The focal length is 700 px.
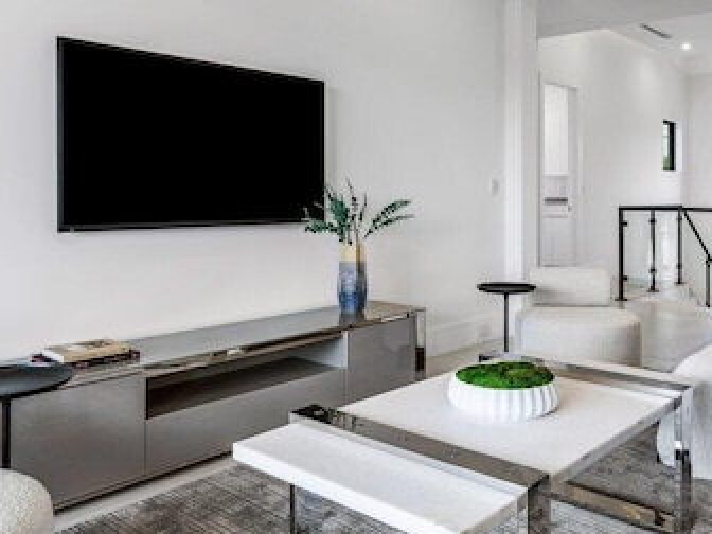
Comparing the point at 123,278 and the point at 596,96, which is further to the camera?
the point at 596,96

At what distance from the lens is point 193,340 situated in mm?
3217

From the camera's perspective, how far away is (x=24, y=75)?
9.58 feet

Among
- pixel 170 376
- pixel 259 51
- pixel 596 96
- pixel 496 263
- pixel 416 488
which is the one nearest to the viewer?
pixel 416 488

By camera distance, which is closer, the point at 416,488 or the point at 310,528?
the point at 416,488

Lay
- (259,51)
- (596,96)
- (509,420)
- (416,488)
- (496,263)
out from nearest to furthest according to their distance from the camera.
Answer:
(416,488), (509,420), (259,51), (496,263), (596,96)

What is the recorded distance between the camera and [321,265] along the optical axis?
13.3 ft

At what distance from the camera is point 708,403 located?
8.78 feet

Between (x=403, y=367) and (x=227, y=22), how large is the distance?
1.99 meters

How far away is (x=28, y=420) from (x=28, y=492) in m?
0.77

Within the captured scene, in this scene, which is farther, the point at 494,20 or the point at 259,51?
the point at 494,20

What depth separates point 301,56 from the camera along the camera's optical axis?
3.86 m

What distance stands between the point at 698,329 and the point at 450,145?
8.57 feet

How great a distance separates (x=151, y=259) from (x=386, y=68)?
6.17 ft

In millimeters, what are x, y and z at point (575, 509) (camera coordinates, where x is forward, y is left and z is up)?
(2503, -791, -863)

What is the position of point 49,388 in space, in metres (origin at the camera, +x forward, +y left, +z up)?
(2.39, 0.93, -0.37)

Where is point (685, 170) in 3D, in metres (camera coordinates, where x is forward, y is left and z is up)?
(9.97, -5.02, 1.45)

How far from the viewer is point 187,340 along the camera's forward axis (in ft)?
10.5

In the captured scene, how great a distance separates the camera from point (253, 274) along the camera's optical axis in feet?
12.3

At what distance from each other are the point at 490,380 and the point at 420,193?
2483 millimetres

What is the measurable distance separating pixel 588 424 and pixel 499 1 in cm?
386

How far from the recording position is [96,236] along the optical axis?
3.20 m

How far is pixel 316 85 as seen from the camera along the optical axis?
3.86m
